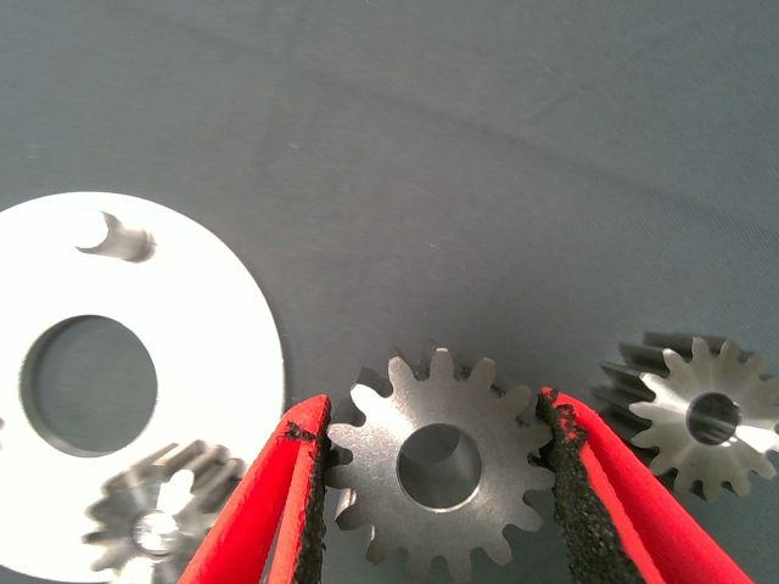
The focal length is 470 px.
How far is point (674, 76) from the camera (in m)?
0.17
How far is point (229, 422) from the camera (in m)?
0.16
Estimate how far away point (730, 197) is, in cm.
16.8
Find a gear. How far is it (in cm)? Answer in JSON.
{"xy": [437, 465], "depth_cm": 9.0}
